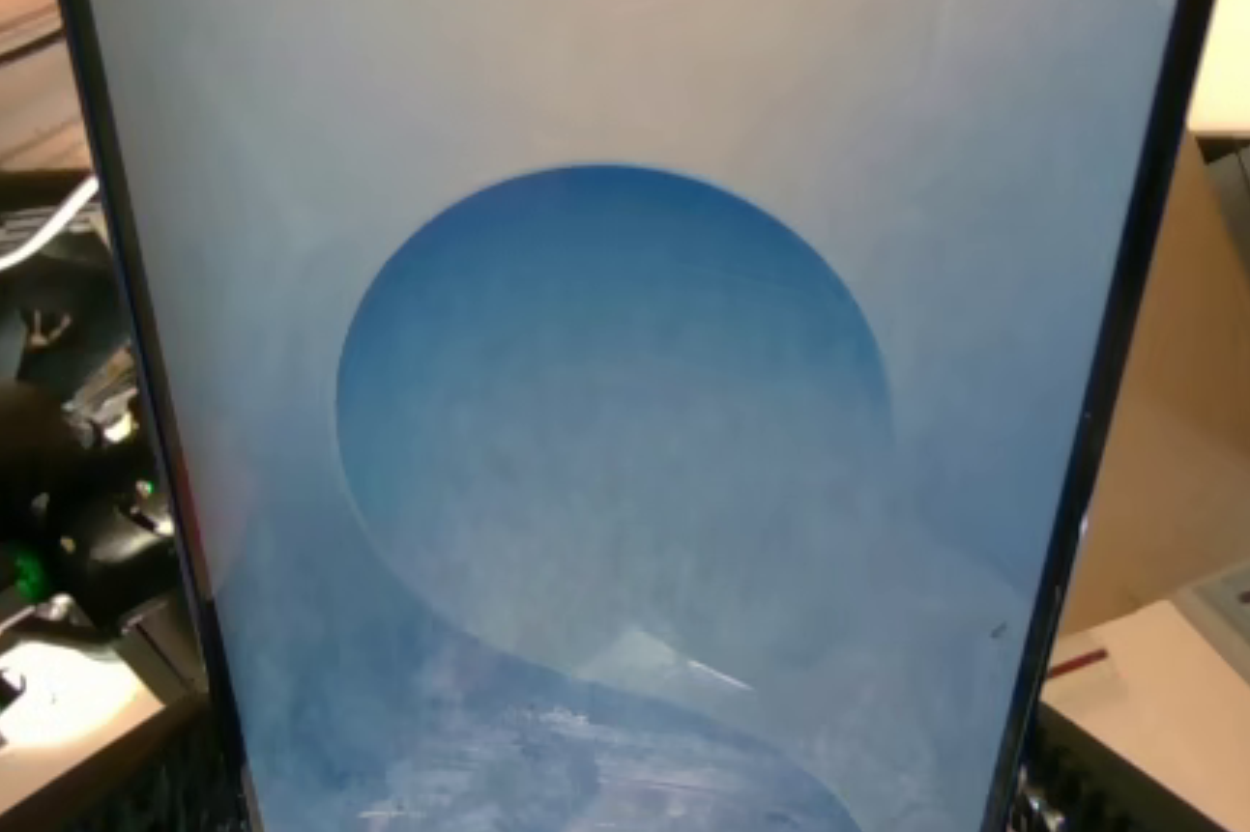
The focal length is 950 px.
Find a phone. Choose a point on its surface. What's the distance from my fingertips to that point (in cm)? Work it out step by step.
Where the fingertips would meet: pixel (615, 746), depth ≈ 9.5 cm
Phone: pixel (633, 189), depth ≈ 6.8 cm
Ahead = object depth - fingertip depth = 6.8 - 9.5 = -2.7 cm
Right of the fingertips ≈ 0.2 cm
Down from the fingertips ≈ -5.0 cm
Straight-line distance = √(ahead² + right² + down²) = √((-2.7)² + 0.2² + (-5.0)²) = 5.7 cm
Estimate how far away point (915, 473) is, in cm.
7.5
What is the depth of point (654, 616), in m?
0.082
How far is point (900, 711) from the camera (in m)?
0.084
